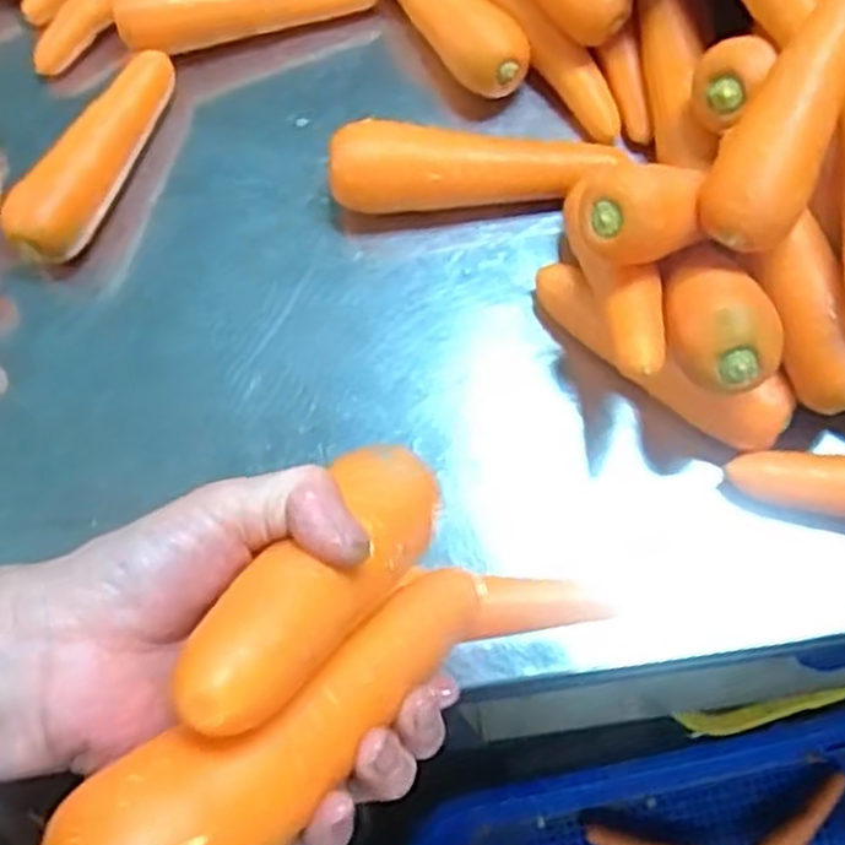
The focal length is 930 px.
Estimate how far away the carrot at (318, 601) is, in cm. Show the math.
Edge pixels: (419, 458), (189, 730)
Actual size: about 11.3 cm
Size in the image = sqrt((419 - 189)^2 + (730 - 458)^2) = 356 px
Distance = focal length * actual size / size in the image = 930 * 11.3 / 356 = 29.5 cm
